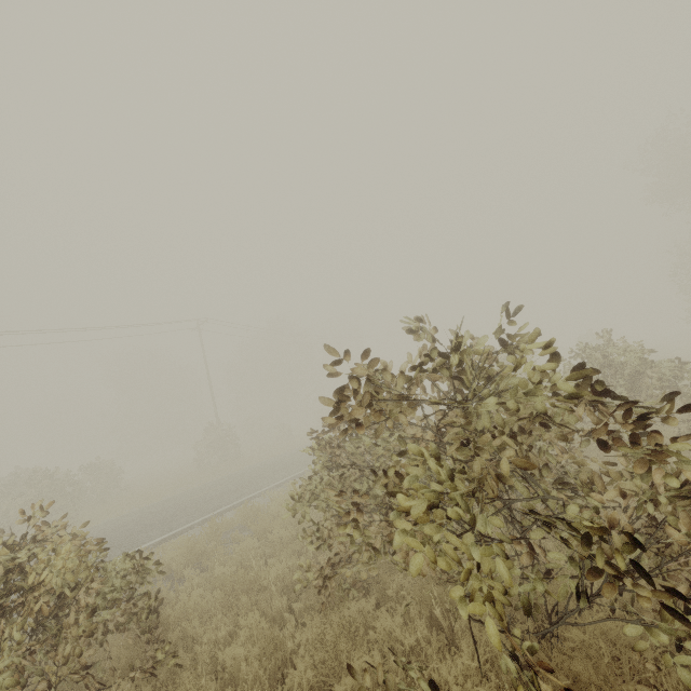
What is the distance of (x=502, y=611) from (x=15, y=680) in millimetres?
4361

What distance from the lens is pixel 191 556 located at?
8195 mm

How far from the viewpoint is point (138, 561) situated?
4.70 m

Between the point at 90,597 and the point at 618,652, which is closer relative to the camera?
the point at 618,652

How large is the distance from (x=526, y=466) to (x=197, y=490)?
18.1 m

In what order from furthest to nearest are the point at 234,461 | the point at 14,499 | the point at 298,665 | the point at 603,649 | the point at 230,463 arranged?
the point at 234,461
the point at 230,463
the point at 14,499
the point at 298,665
the point at 603,649

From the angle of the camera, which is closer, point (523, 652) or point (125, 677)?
point (523, 652)

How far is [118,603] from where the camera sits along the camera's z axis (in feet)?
14.8

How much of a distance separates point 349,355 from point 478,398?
136 cm

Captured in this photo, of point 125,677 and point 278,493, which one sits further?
point 278,493

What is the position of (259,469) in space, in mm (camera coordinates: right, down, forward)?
(-4709, 6782, 18953)

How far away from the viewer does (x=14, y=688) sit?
3.45 m

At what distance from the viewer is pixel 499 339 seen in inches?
145

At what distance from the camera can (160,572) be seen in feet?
15.8

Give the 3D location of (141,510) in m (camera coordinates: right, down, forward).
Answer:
(-9.25, 7.48, 15.70)

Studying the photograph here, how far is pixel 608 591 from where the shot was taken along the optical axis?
2340 millimetres

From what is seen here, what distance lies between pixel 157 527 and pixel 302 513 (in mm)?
9556

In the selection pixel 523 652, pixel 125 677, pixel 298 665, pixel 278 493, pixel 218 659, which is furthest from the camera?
pixel 278 493

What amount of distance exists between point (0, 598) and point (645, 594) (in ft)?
18.3

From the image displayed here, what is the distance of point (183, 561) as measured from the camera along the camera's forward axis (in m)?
7.90

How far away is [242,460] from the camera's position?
995 inches
